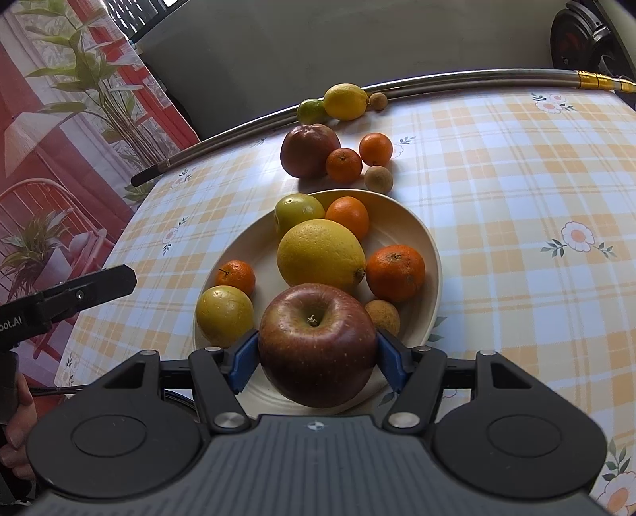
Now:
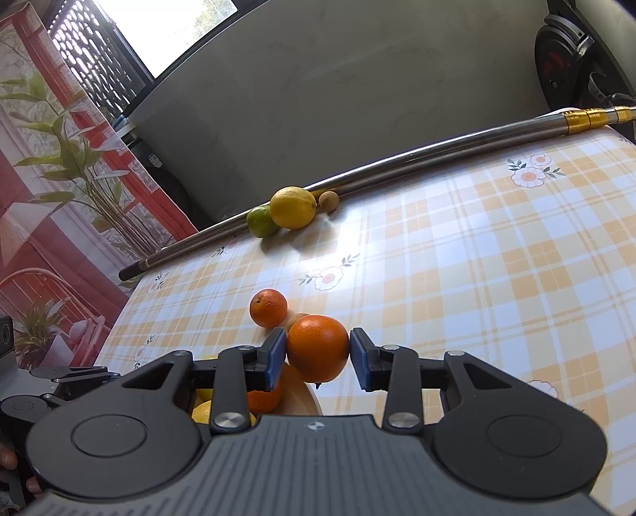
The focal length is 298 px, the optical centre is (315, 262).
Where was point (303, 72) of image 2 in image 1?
[324, 11]
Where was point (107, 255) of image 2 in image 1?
[115, 166]
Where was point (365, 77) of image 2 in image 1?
[385, 23]
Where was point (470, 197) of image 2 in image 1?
[503, 110]
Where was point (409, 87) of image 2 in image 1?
[426, 39]
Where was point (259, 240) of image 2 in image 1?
hidden
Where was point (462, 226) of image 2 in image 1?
[500, 126]
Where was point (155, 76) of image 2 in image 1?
[168, 4]
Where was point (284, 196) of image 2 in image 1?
[342, 89]
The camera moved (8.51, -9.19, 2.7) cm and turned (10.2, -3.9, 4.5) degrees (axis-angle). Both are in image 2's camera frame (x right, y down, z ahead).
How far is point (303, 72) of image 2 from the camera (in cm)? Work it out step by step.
Match in image 1: (324, 11)
Lens distortion: too large to triangulate
Estimated depth ≈ 112.9 cm
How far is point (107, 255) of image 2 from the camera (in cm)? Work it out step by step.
Match in image 1: (115, 166)
Lens distortion: too large to triangulate
Estimated depth ≈ 81.3 cm
